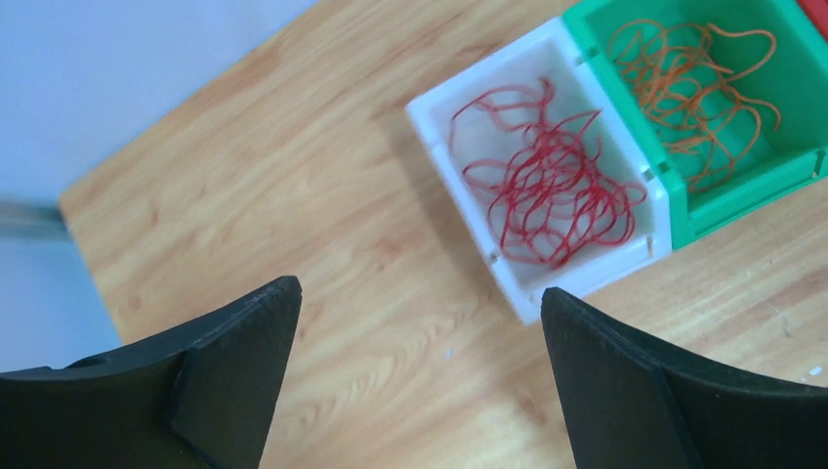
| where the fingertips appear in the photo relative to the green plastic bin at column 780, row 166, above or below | Below |
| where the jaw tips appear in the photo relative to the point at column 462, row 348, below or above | Above |
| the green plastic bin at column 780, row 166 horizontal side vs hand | Right |
